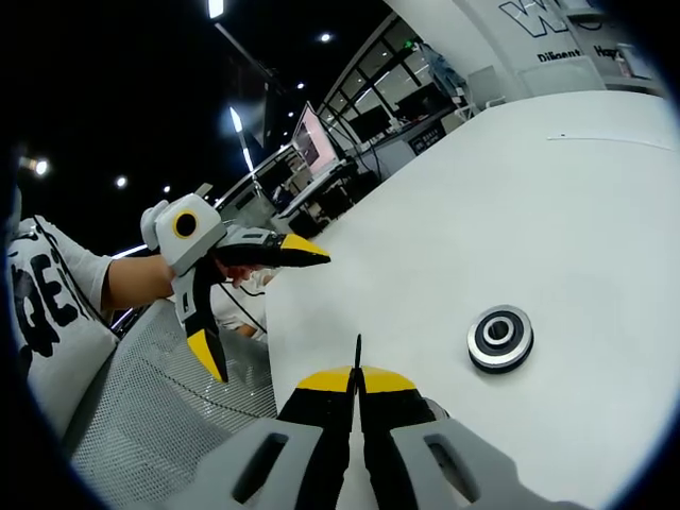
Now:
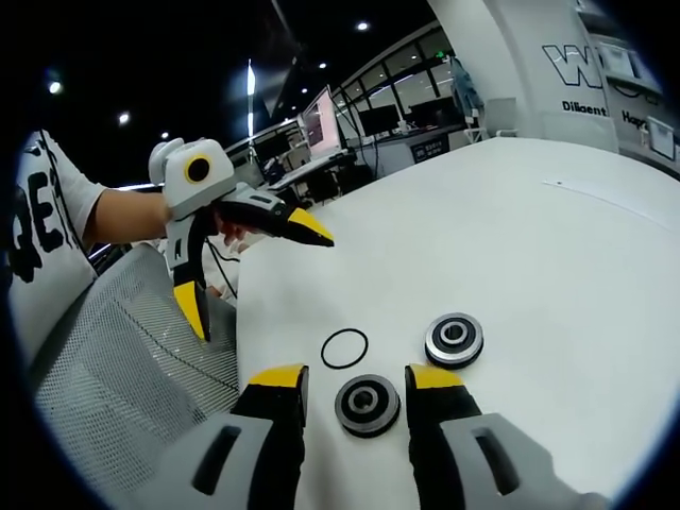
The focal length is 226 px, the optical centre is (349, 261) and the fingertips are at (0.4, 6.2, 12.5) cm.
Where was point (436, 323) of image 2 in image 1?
[476, 323]
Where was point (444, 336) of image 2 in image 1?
[488, 336]
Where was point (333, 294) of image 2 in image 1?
[357, 311]
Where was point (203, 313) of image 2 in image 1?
[218, 358]
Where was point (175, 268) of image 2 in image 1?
[186, 320]
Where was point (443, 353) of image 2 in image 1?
[490, 357]
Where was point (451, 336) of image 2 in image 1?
[496, 335]
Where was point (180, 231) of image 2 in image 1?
[184, 285]
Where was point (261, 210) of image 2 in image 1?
[256, 246]
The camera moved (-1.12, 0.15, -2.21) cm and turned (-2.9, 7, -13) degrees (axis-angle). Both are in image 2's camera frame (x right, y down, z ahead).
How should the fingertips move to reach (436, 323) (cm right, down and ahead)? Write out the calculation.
In image 1: (476, 323)
Lens distortion: too large to triangulate
Depth ≈ 15.5 cm
Right of the camera ≈ 6.4 cm
Down from the camera ≈ 4.6 cm
Offset = (right, down, depth) - fingertips = (6.4, 4.6, 15.5) - (0.4, 6.2, 12.5) = (6.0, -1.6, 3.0) cm
Between the fingers? no
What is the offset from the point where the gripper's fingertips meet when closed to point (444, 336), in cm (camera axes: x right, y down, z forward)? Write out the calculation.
In image 1: (488, 336)
Lens distortion: too large to triangulate
Depth ≈ 14.0 cm
Right of the camera ≈ 6.5 cm
Down from the camera ≈ 5.2 cm
Offset = (right, down, depth) - fingertips = (6.5, 5.2, 14.0) - (0.4, 6.2, 12.5) = (6.1, -1.0, 1.5) cm
Between the fingers? no
